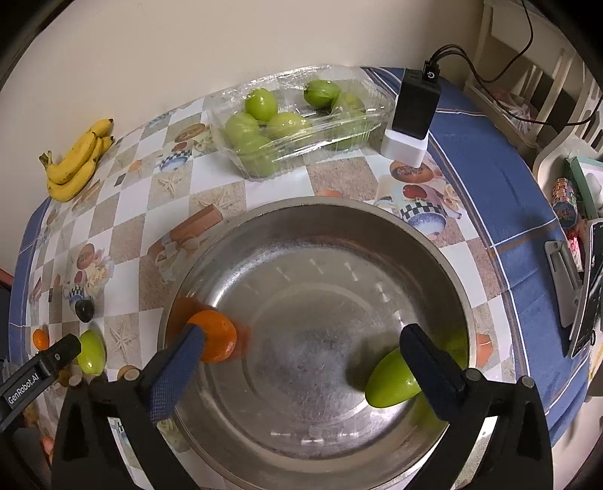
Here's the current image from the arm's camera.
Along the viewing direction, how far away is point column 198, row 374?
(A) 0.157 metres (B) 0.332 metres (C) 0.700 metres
(A) 0.157 metres

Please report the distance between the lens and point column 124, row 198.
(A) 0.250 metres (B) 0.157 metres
(A) 0.250 metres

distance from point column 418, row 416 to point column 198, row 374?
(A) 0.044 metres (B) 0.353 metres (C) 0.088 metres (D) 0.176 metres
(D) 0.176 metres

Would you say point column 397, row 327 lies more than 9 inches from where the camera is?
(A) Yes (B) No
(B) No

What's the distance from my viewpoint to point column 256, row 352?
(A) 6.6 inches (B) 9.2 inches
(A) 6.6 inches

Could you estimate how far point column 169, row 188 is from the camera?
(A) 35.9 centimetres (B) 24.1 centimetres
(B) 24.1 centimetres

